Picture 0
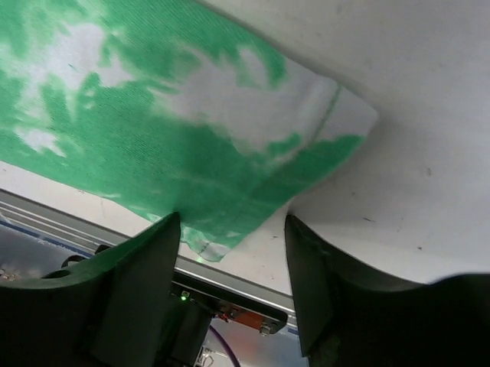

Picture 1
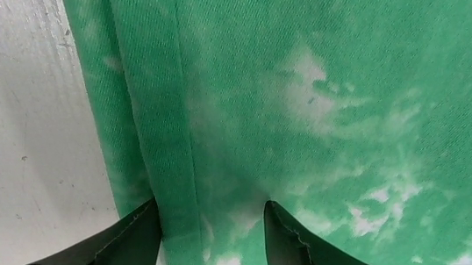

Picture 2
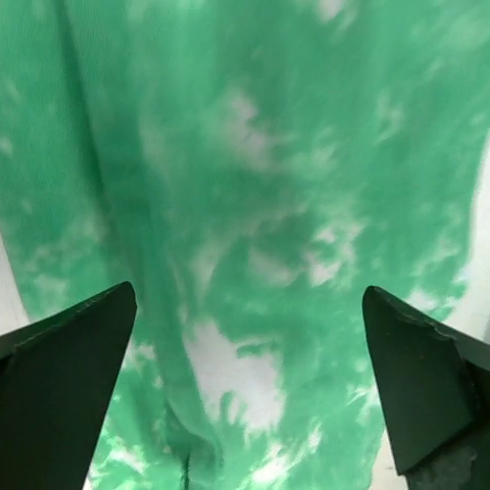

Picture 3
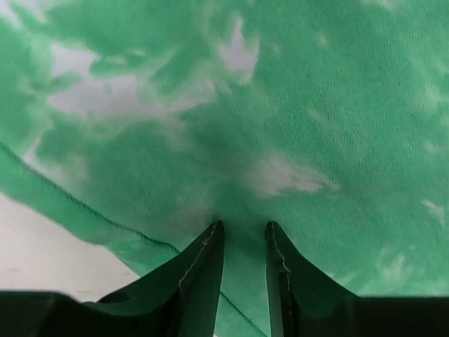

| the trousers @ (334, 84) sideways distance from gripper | right: 3.3 cm |
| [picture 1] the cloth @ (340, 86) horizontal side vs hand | right |
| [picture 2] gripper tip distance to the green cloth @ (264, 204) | 6.2 cm |
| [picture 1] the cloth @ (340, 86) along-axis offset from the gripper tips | 1.9 cm |
